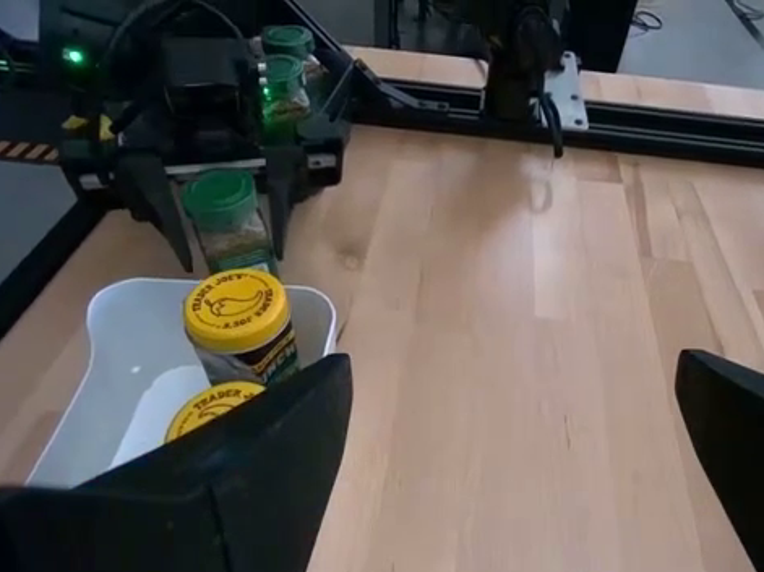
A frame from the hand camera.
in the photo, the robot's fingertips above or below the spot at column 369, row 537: Above.
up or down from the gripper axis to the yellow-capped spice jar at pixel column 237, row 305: Down.
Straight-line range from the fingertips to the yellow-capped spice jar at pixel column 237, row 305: 7.3 inches.
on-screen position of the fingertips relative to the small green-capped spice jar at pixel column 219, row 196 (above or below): Below.
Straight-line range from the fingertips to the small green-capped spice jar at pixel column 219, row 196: 10.1 inches.
